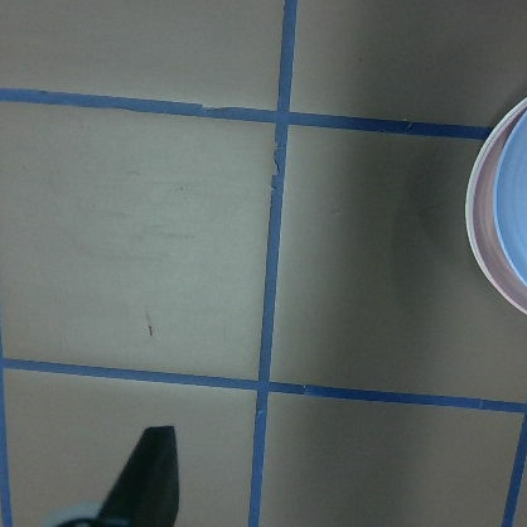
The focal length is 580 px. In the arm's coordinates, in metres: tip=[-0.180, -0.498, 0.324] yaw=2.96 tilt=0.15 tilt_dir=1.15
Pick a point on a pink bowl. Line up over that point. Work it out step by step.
Pink bowl: at (483, 236)
Spot straight below the gripper: (334, 197)
Error right in the picture ~ 0.116 m
Error up in the picture ~ -0.027 m
Picture right, in the arm's axes = (cos(yaw), sin(yaw)) = (cos(2.96), sin(2.96)) = (-0.984, 0.181)
Picture up, in the arm's axes = (-sin(yaw), cos(yaw)) = (-0.181, -0.984)
Move = error right * picture right + error up * picture up = 0.116 * (-0.984, 0.181) + (-0.027) * (-0.181, -0.984) = (-0.109, 0.048) m
New position = tip + move = (-0.180, -0.498) + (-0.109, 0.048) = (-0.289, -0.450) m
Distance to move = sqrt((-0.109)**2 + 0.048**2) = 0.119 m
Lined up already (within 0.02 m)? 0.119 >= 0.02, so no
